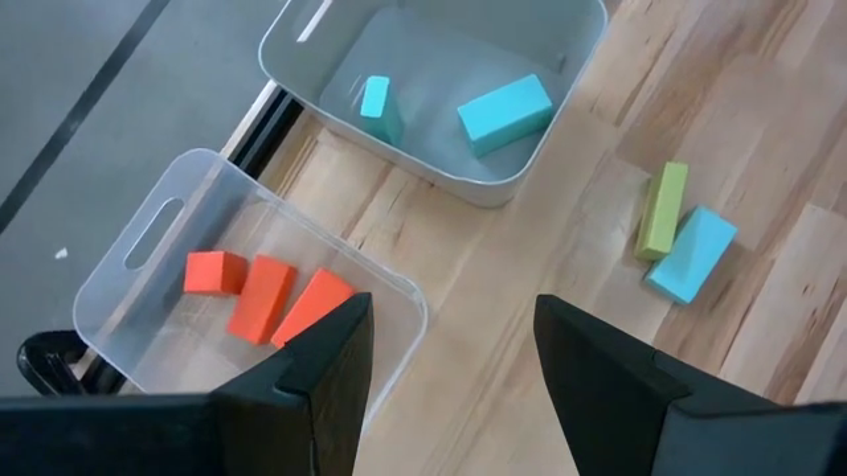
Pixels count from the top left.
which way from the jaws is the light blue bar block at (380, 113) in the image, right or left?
left
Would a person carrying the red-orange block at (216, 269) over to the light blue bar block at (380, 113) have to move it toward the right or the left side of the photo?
right
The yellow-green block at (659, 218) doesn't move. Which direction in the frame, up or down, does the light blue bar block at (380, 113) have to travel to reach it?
down
